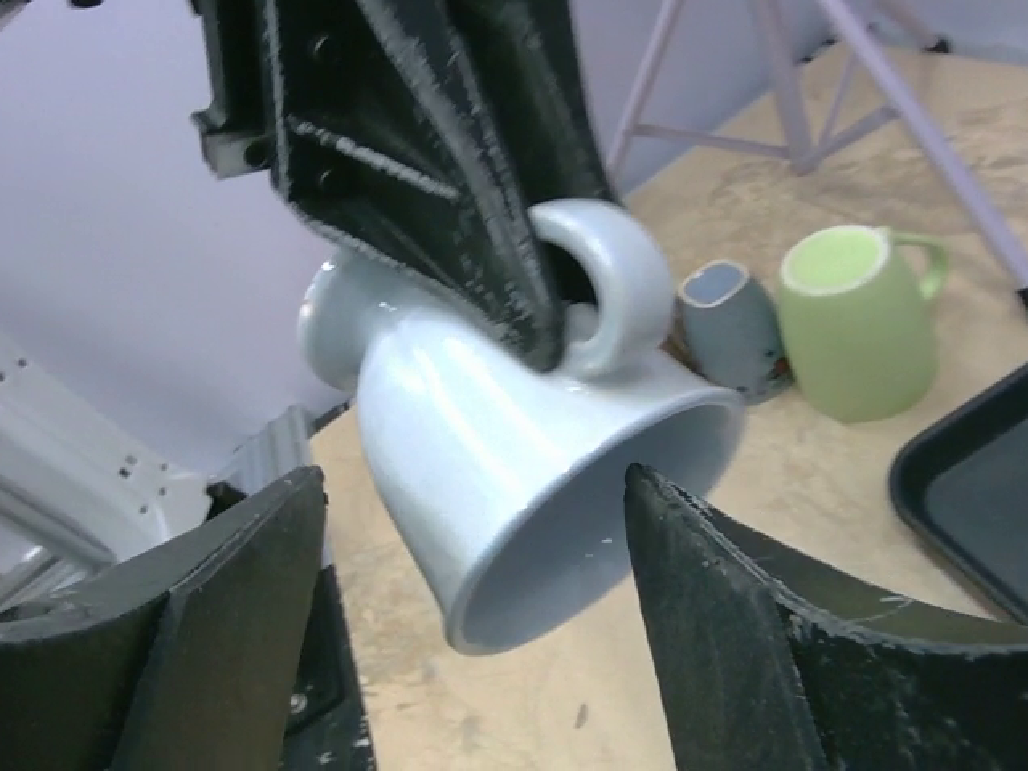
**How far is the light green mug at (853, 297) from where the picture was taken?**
38 cm

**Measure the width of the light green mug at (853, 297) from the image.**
9 cm

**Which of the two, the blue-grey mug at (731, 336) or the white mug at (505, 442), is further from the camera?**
the blue-grey mug

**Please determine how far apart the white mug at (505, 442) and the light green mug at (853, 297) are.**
32 cm

